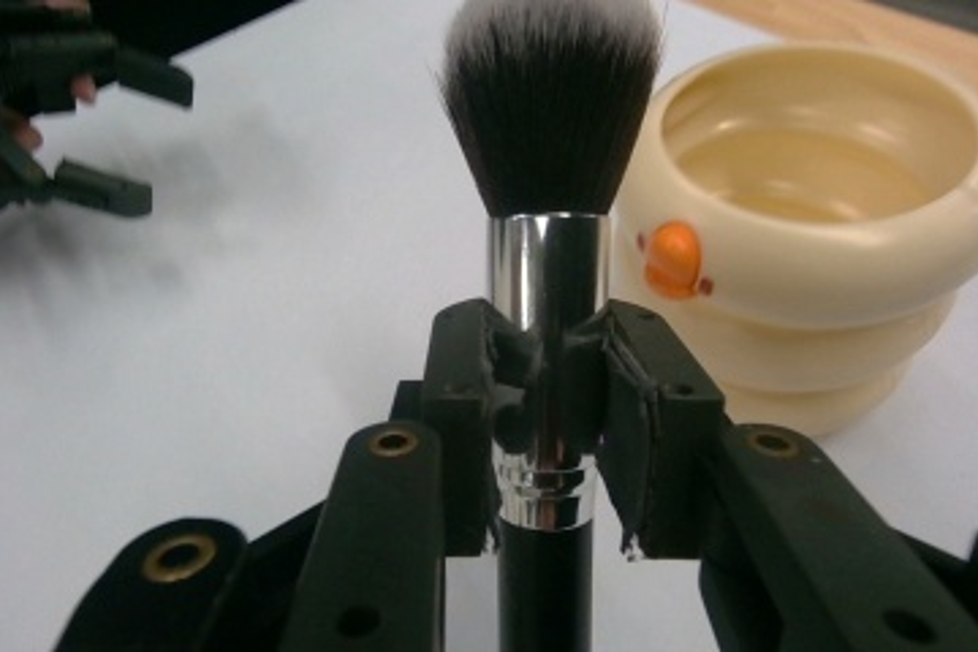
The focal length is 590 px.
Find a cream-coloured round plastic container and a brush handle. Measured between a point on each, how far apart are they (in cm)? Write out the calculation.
Cream-coloured round plastic container: at (821, 186), depth ≈ 20.6 cm
Brush handle: at (541, 558), depth ≈ 9.2 cm
Offset in the image plane ≈ 13.8 cm
Depth offset = 20.6 - 9.2 = 11.4 cm
Distance = √(offset in the image plane² + depth offset²) = √(13.8² + 11.4²) = 17.9 cm
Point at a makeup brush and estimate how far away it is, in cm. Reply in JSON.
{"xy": [550, 61], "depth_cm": 8.4}
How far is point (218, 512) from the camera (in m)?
0.232
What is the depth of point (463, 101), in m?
0.089
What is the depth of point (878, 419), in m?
0.207
